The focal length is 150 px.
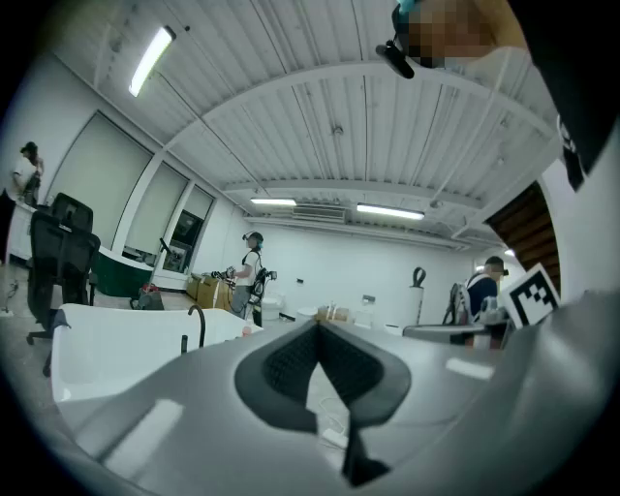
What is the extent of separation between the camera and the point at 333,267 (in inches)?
133.77

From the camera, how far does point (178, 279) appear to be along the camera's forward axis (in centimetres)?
251.9

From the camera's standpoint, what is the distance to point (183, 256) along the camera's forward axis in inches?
110.60

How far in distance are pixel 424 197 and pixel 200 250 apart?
178.33 inches

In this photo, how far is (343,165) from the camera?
6.392ft

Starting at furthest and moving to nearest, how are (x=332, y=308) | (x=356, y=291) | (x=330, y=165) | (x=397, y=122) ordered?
(x=356, y=291) → (x=332, y=308) → (x=330, y=165) → (x=397, y=122)

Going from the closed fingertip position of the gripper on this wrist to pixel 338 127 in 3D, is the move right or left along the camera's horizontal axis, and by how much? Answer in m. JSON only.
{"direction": "right", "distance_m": 0.304}

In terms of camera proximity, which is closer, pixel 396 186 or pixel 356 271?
pixel 396 186

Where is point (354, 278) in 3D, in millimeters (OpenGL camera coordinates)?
(975, -696, -3199)

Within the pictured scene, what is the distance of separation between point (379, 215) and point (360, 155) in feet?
5.299

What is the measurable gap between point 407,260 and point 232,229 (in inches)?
179.36

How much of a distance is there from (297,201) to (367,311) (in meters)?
2.899

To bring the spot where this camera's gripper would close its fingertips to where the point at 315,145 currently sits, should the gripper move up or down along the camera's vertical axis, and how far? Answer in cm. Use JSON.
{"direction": "up", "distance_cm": 140.0}

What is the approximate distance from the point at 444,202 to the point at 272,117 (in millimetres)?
2613

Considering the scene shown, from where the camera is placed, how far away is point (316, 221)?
11.143 ft

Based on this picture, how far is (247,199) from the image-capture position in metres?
3.541

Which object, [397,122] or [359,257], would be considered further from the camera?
[359,257]

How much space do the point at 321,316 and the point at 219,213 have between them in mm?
3415

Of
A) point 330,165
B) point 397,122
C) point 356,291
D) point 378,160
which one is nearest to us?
point 397,122

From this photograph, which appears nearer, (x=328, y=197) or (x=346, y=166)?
(x=346, y=166)

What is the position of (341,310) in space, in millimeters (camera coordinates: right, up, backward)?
(607, -1255, -2754)

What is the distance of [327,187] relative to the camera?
2.235 metres

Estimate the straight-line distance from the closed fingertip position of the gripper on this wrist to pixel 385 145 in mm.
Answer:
2054

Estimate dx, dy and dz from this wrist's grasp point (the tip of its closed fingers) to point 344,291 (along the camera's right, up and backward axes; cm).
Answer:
(74.4, -92.6, -307.3)

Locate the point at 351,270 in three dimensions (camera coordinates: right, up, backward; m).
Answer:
(0.921, -0.527, -3.266)

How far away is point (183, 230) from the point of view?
8.863ft

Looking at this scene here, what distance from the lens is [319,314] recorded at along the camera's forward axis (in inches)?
97.30
